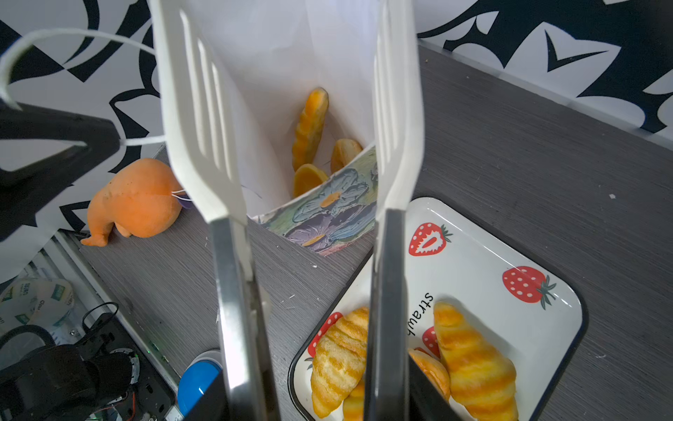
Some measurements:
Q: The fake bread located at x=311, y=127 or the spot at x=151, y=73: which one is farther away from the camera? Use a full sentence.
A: Between the fake bread located at x=311, y=127 and the spot at x=151, y=73, the more distant from the lens is the spot at x=151, y=73.
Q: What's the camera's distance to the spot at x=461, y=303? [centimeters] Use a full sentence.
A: The spot at x=461, y=303 is at a depth of 34 centimeters.
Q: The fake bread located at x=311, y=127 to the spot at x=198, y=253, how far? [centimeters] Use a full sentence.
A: As the crow flies, the fake bread located at x=311, y=127 to the spot at x=198, y=253 is 29 centimeters.
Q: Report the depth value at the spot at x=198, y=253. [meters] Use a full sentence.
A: From the viewpoint of this photo, the spot at x=198, y=253 is 0.43 meters away.
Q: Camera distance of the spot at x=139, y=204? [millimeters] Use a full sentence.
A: The depth of the spot at x=139, y=204 is 372 millimeters.
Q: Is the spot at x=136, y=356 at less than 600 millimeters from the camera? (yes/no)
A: Yes
